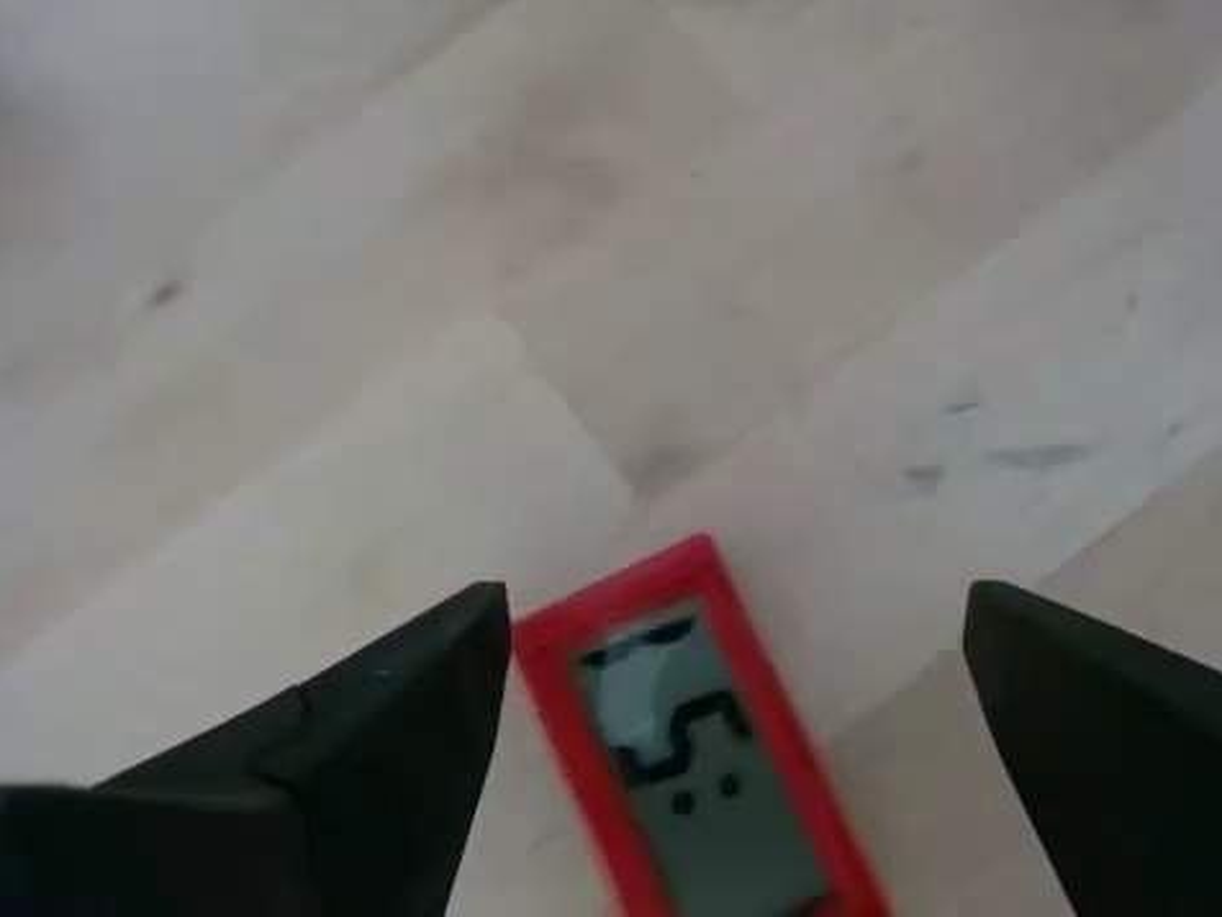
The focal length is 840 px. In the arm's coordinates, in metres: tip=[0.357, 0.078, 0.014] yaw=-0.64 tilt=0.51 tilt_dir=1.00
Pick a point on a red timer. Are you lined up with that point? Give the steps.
Red timer: at (676, 733)
Spot straight below the gripper: (728, 606)
Error right in the picture ≈ -0.008 m
Error up in the picture ≈ -0.017 m
Picture right, in the arm's axes = (cos(yaw), sin(yaw)) = (cos(-0.64), sin(-0.64)) = (0.802, -0.597)
Picture up, in the arm's axes = (-sin(yaw), cos(yaw)) = (0.597, 0.802)
Move = error right × picture right + error up × picture up = -0.008 × (0.802, -0.597) + (-0.017) × (0.597, 0.802) = (-0.017, -0.009) m
New position = tip + move = (0.357, 0.078) + (-0.017, -0.009) = (0.340, 0.069) m
Length of the move = √((-0.017)² + (-0.009)²) = 0.019 m
Lined up (within 0.02 m)? 0.019 < 0.02, so yes
